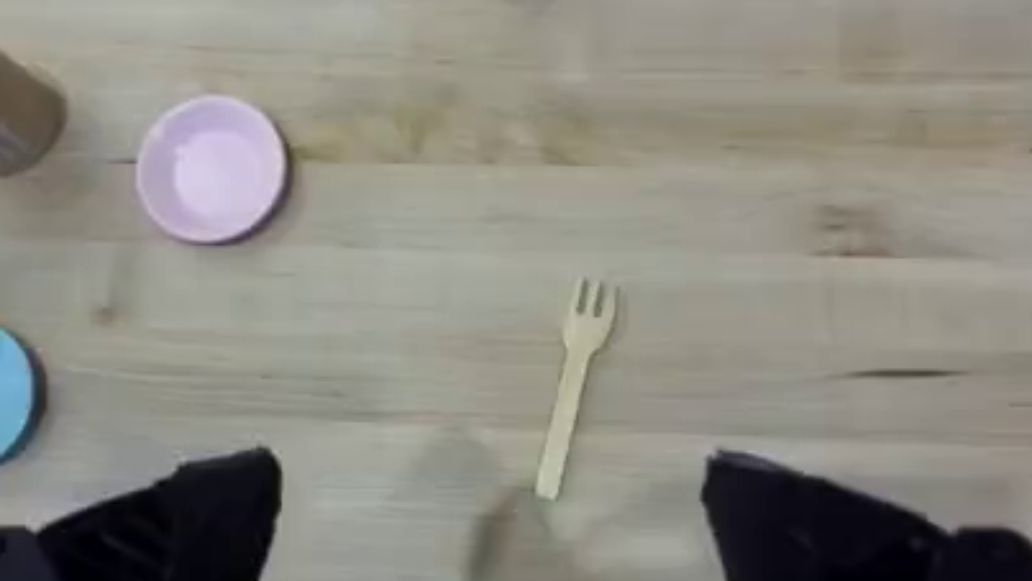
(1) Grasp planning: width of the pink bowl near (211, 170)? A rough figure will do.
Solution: 8 cm
